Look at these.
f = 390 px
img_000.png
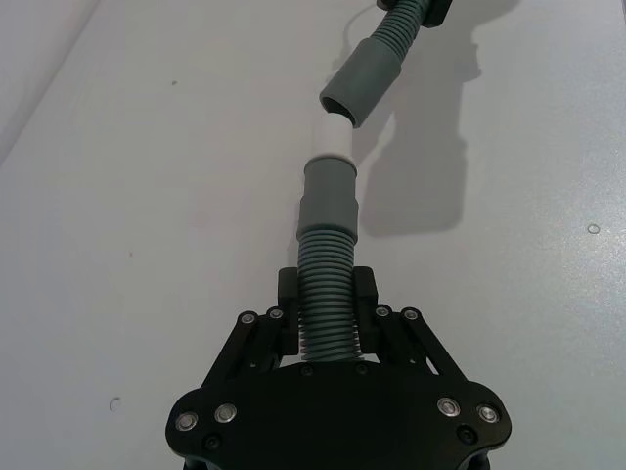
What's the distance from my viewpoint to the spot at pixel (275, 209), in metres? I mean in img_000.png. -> Its depth is about 0.276 m.
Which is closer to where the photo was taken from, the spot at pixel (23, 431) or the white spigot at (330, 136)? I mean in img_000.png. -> the white spigot at (330, 136)
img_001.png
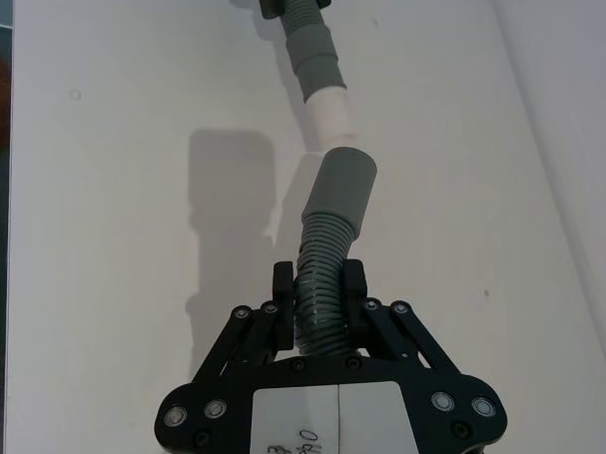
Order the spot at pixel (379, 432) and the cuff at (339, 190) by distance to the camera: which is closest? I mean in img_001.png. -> I'd say the spot at pixel (379, 432).
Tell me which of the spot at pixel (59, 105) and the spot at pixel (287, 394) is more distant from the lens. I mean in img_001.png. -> The spot at pixel (59, 105) is further.
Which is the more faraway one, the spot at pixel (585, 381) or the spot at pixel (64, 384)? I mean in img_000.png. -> I'd go with the spot at pixel (64, 384).
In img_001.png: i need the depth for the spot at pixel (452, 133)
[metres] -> The camera is 0.373 m from the spot at pixel (452, 133).
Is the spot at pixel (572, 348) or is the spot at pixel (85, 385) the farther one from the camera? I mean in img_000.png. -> The spot at pixel (85, 385) lies farther out.
